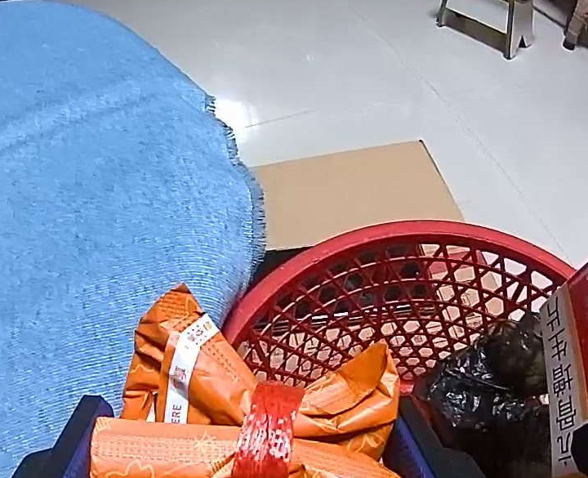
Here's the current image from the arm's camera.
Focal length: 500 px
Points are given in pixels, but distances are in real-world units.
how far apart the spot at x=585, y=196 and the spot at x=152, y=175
1.059 meters
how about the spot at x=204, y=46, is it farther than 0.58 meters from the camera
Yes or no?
Yes
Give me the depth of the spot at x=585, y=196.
0.992 meters
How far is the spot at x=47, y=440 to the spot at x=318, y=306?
0.146 meters
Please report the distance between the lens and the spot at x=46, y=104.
0.271 meters
